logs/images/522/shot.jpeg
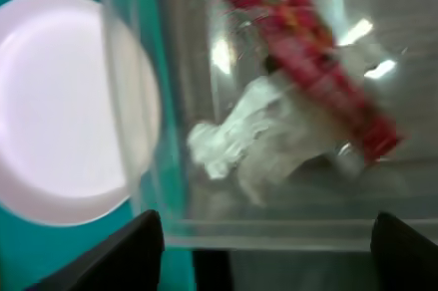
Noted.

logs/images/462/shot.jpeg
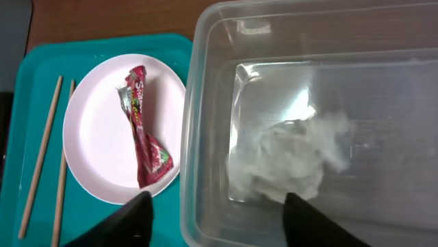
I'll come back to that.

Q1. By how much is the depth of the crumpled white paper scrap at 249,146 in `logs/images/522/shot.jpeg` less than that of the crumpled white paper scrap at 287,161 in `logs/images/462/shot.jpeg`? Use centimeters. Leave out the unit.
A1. 5.4

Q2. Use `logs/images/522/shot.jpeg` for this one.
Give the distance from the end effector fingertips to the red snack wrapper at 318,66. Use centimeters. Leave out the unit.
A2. 9.7

